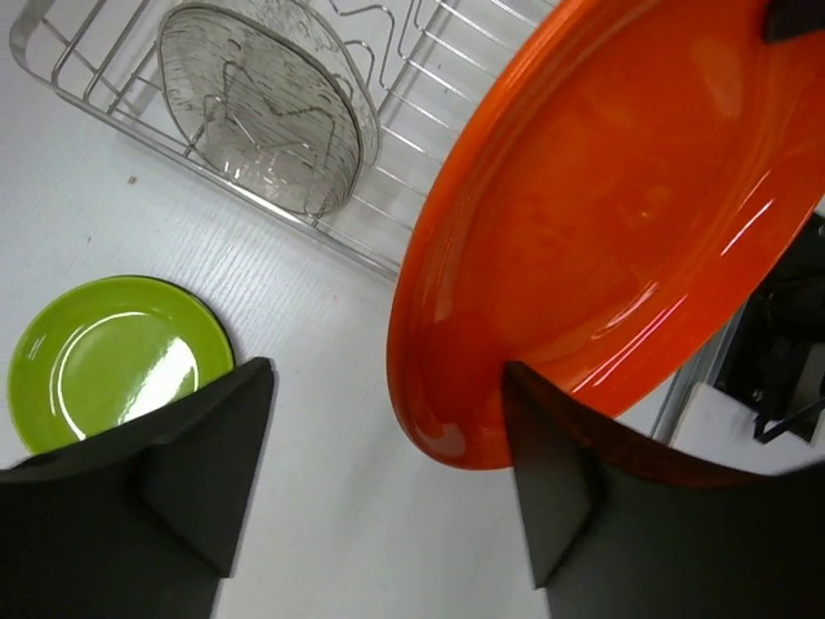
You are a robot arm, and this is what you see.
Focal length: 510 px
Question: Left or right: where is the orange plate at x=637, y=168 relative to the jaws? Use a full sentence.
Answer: Measured against the claw, the orange plate at x=637, y=168 lies right.

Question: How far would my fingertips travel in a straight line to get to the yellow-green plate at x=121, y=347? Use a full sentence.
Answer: The gap between the jaw tips and the yellow-green plate at x=121, y=347 is about 30.5 cm.

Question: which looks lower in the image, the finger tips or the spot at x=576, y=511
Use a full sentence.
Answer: In the image, the spot at x=576, y=511 appears lower than the finger tips.

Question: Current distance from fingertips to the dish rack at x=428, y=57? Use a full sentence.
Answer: The distance from the fingertips to the dish rack at x=428, y=57 is 37.5 cm.

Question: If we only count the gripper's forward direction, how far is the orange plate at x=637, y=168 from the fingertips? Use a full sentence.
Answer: The forward distance from the fingertips along the gripper's pointing direction to the orange plate at x=637, y=168 is 5.2 cm.

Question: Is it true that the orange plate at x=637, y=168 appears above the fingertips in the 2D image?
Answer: Yes.

